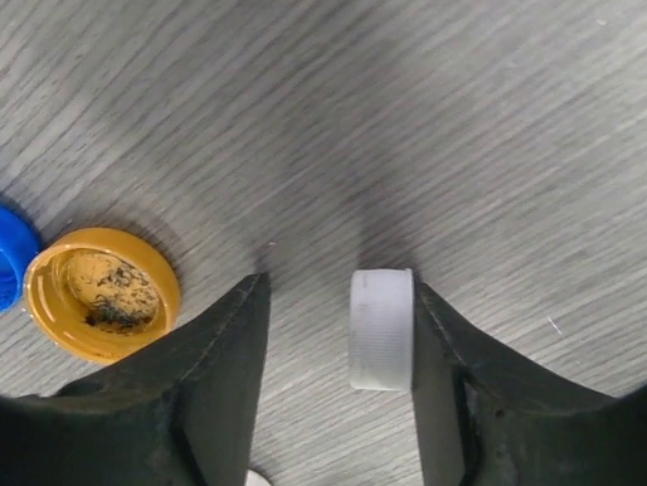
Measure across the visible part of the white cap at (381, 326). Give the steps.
Actual span ≈ 3.0 cm
Opposite edges: (381, 270), (381, 389)
Span in the image = 389 - 270 = 119 px
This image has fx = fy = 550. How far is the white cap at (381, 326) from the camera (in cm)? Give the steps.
Distance = focal length · actual span / span in the image = 550 · 3.0 / 119 = 13.9 cm
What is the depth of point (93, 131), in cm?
13.5
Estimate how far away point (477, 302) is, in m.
0.152
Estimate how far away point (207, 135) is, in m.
0.133
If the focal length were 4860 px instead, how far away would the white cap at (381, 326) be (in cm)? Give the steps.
Distance = focal length · actual span / span in the image = 4860 · 3.0 / 119 = 122.5 cm
